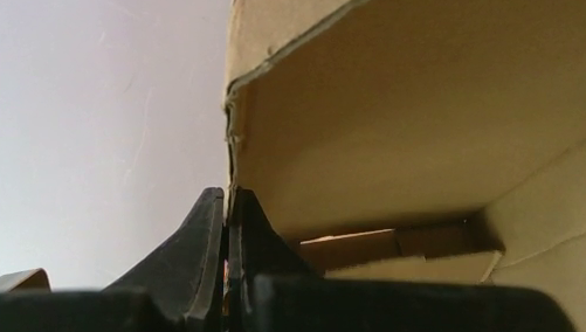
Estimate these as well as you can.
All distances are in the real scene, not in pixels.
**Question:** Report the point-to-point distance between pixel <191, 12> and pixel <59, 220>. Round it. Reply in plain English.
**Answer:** Close to 0.30 m.

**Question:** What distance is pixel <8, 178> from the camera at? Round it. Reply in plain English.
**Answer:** 0.57 m, roughly.

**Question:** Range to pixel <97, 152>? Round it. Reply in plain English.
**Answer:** Its depth is about 0.59 m.

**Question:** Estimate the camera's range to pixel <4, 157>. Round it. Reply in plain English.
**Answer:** 0.57 m from the camera.

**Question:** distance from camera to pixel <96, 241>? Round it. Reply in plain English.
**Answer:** Approximately 0.61 m.

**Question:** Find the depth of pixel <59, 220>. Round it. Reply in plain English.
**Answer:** Somewhere near 0.59 m.

